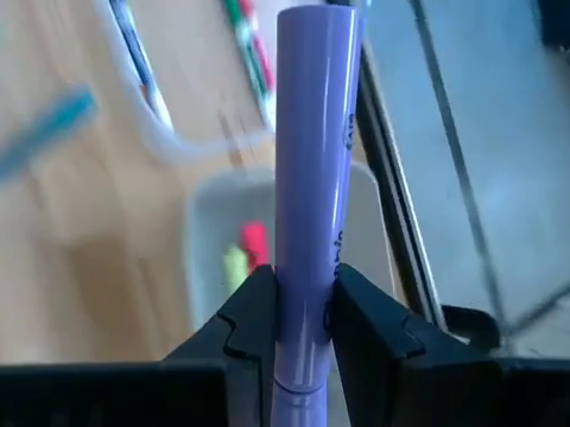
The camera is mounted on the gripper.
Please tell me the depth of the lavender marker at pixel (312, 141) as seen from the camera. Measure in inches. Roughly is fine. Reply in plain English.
Seen from the camera, the lavender marker at pixel (312, 141) lies at a depth of 3 inches.
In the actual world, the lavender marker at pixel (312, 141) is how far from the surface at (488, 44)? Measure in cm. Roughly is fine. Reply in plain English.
The lavender marker at pixel (312, 141) and the surface at (488, 44) sit about 229 centimetres from each other.
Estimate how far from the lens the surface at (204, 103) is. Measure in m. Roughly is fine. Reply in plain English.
The surface at (204, 103) appears at a camera distance of 0.30 metres.
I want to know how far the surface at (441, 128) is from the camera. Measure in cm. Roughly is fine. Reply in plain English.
The distance from the camera to the surface at (441, 128) is 173 centimetres.
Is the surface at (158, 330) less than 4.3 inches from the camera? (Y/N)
N
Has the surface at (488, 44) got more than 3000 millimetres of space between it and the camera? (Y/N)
N
